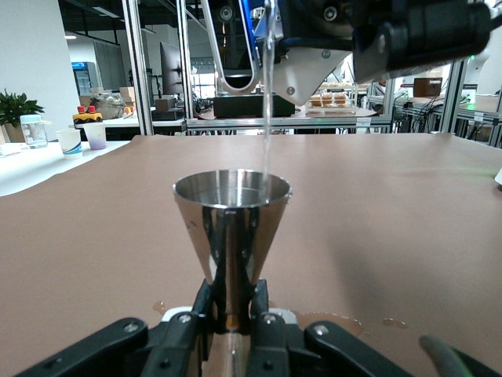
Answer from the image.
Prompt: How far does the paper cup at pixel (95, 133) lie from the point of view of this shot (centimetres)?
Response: 106.8 cm

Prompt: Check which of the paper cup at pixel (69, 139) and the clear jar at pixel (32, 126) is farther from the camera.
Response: the clear jar

